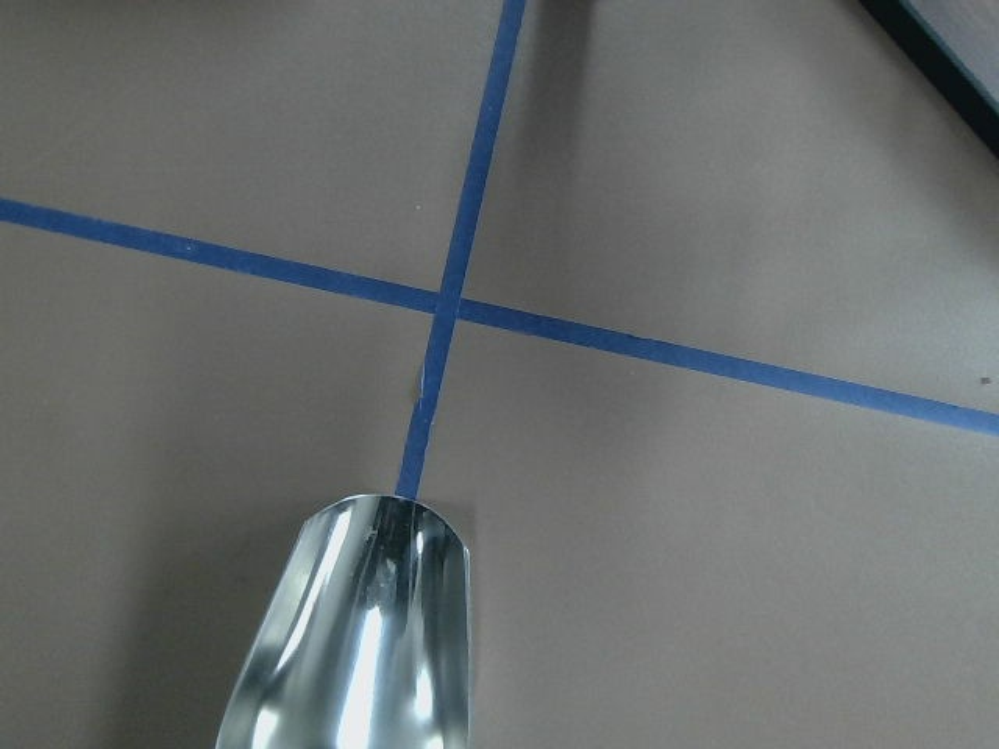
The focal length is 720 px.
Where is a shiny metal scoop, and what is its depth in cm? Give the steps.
Pixel: (359, 654)
Endpoints: (264, 621), (467, 621)
Apparent size = 467 - 264 = 203 px
True size: about 8.4 cm
Distance = focal length * true size / apparent size = 720 * 8.4 / 203 = 29.8 cm
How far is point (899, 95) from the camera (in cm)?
34.9
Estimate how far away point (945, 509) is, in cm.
34.0
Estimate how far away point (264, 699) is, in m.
0.290
